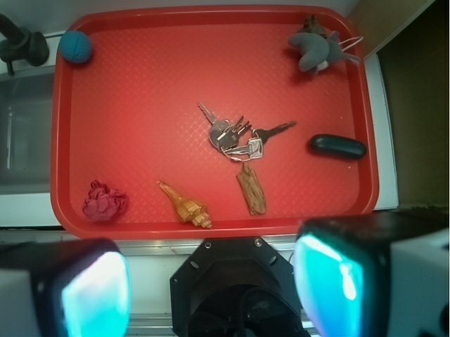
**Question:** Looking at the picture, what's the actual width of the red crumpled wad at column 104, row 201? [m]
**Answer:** The true width of the red crumpled wad at column 104, row 201 is 0.045 metres.

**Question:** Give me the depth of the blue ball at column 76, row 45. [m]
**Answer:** The distance between the lens and the blue ball at column 76, row 45 is 0.284 metres.

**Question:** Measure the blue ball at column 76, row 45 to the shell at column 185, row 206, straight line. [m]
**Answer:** Measured in 3D, the distance from the blue ball at column 76, row 45 to the shell at column 185, row 206 is 0.250 metres.

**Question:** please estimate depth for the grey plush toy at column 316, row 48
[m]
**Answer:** The camera sees the grey plush toy at column 316, row 48 at a depth of 0.267 metres.

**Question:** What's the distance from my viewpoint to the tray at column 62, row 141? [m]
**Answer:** From the lens, the tray at column 62, row 141 is about 0.288 metres away.

